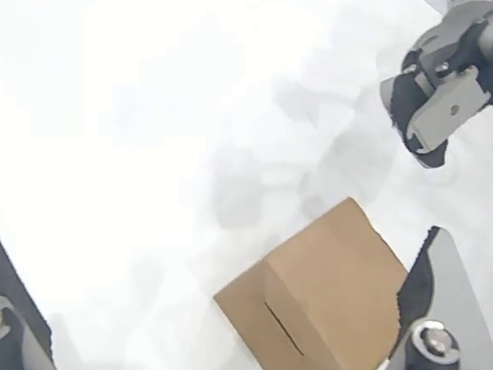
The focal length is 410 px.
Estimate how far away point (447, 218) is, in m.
0.396
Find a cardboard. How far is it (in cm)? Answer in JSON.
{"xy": [315, 314], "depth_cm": 20.8}
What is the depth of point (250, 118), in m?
0.359
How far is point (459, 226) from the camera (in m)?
0.399
